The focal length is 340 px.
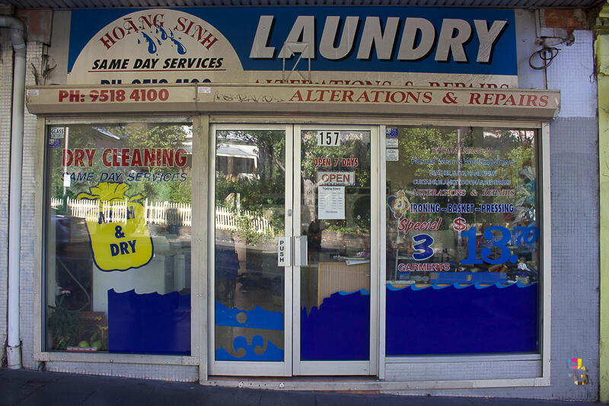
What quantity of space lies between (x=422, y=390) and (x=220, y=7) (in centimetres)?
460

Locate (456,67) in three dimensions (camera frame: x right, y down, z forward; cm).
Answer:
(165, -147, 366)

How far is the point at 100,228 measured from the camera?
12.1ft

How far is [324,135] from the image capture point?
3619 mm

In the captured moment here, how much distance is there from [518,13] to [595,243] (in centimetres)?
261

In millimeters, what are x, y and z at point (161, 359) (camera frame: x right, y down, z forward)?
(-1491, 1629, 3506)

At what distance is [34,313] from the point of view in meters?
3.58

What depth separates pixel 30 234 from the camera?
11.9 ft

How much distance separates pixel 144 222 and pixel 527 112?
13.7 ft

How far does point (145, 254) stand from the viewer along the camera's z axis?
144 inches

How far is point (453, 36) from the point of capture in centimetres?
368

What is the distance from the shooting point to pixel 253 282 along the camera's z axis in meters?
3.62

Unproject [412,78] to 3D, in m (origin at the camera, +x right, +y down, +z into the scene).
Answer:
(1.16, -1.33, 3.63)

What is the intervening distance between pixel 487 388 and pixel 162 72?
4.79 metres

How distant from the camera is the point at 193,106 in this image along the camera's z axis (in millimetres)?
3396

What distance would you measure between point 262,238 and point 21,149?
280 centimetres

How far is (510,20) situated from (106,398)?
18.5 feet

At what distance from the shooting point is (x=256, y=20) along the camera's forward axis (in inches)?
145
